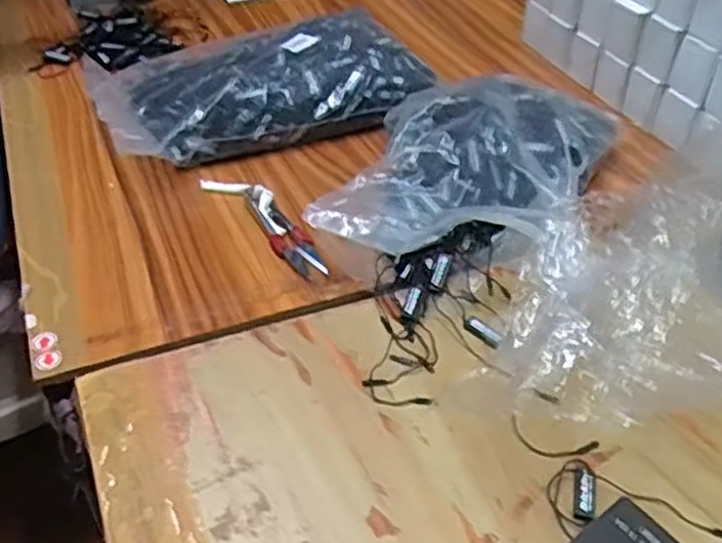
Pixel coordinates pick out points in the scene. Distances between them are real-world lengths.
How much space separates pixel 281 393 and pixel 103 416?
0.092 metres

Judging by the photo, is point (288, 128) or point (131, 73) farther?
point (131, 73)

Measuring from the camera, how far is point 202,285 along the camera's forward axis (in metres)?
0.483

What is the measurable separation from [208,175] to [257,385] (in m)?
0.230

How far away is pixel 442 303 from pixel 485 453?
0.338ft

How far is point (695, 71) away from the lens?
0.571 m

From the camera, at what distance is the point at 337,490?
0.360 metres

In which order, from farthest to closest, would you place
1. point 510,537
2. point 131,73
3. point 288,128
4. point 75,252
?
point 131,73
point 288,128
point 75,252
point 510,537

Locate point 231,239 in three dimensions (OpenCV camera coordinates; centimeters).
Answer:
(-8.9, -2.2, 51.8)

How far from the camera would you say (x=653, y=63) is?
605 mm

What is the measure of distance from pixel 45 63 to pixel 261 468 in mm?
514

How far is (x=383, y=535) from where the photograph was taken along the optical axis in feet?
1.133

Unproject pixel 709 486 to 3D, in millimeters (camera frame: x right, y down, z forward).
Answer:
(172, 106, 373)

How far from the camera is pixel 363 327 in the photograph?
1.443 ft

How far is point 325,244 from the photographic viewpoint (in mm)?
499

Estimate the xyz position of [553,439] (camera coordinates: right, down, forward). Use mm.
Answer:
(99, 86, 388)

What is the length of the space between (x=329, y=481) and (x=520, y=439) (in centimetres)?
10.3

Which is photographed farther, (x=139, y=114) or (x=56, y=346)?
(x=139, y=114)

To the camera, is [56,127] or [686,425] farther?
[56,127]

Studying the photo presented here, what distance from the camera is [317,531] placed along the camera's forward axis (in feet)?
1.127

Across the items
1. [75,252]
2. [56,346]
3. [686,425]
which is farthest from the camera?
[75,252]

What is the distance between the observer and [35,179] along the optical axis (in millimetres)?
567

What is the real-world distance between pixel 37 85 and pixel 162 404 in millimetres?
425
